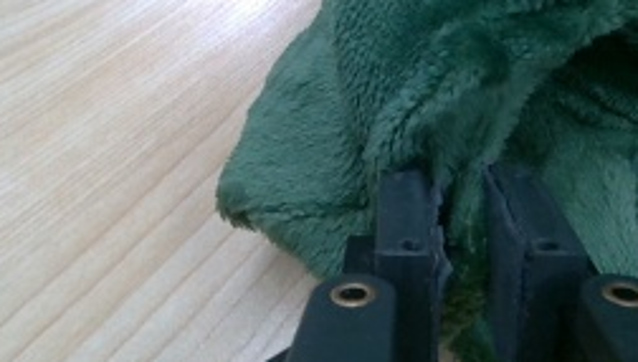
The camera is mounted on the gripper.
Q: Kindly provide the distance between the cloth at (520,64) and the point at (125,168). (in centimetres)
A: 13.1cm
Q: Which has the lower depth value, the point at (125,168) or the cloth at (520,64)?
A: the cloth at (520,64)
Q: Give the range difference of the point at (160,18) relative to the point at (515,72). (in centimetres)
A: 12.0cm
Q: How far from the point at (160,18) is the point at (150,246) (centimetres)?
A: 9.3cm
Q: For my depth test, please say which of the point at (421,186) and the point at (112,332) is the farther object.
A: the point at (112,332)
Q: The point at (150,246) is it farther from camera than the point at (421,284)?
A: yep
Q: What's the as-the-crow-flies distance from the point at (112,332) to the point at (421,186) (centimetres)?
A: 10.3cm
